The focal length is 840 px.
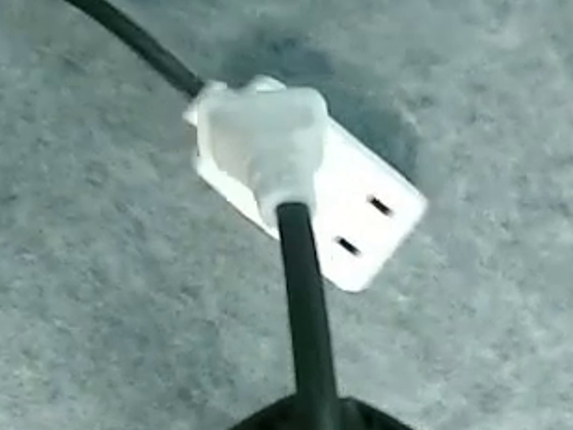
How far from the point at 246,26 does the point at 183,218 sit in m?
0.050

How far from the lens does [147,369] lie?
0.739ft

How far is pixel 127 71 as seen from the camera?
21.2 cm

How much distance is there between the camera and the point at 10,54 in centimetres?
21.3

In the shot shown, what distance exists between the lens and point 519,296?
215 millimetres

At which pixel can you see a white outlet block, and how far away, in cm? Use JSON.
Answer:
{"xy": [371, 215], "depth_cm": 19.8}

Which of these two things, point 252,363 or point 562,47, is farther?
point 252,363

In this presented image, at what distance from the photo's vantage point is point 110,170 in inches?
8.53

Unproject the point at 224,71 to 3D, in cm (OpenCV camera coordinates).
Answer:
(-1.5, -3.5, 21.1)

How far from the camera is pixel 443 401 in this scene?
0.727 feet

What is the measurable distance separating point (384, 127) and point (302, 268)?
0.092 metres

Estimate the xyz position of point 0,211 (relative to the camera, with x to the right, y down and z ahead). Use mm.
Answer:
(-70, -1, 220)

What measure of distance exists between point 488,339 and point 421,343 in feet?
0.059

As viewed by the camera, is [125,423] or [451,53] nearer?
[451,53]

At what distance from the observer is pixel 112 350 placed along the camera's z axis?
0.225 m

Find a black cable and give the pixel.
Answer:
(306, 298)

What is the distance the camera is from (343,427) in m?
0.118

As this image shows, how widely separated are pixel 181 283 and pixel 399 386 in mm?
63

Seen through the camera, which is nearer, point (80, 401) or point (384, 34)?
point (384, 34)

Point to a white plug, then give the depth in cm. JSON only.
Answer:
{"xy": [261, 142], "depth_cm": 14.9}
